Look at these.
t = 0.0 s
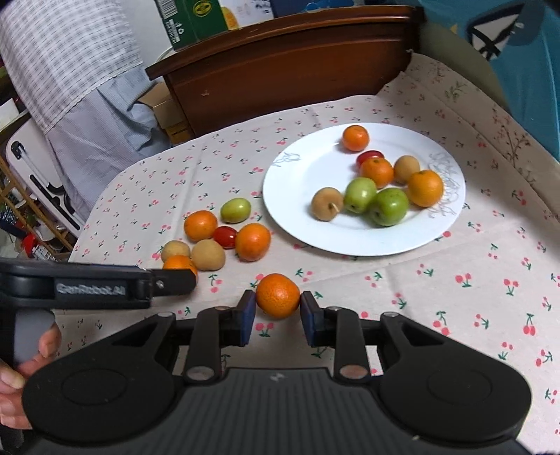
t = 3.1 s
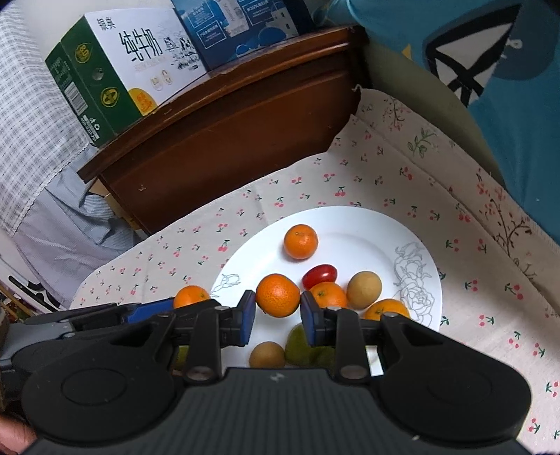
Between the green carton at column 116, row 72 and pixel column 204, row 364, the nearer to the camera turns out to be pixel column 204, row 364.
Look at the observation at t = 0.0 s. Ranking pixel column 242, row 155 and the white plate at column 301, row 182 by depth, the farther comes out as pixel column 242, row 155.
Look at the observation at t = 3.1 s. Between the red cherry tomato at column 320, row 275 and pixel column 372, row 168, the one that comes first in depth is the red cherry tomato at column 320, row 275.
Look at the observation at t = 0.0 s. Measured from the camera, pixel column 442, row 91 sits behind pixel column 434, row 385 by 20 cm.
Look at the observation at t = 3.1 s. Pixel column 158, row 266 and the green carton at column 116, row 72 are 28 cm apart.
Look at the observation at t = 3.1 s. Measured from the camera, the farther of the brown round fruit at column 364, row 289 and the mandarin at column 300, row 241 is the mandarin.
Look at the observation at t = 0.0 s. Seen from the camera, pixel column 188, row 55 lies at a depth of 35 cm.
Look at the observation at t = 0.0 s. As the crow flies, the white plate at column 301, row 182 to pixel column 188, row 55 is 32 cm.
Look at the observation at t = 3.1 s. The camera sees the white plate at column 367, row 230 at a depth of 23 cm.
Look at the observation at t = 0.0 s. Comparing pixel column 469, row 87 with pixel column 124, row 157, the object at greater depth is pixel column 124, row 157.
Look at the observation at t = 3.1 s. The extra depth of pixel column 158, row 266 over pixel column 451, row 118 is 18 cm.
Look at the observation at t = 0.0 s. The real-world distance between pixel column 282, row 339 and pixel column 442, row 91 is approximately 34 cm.
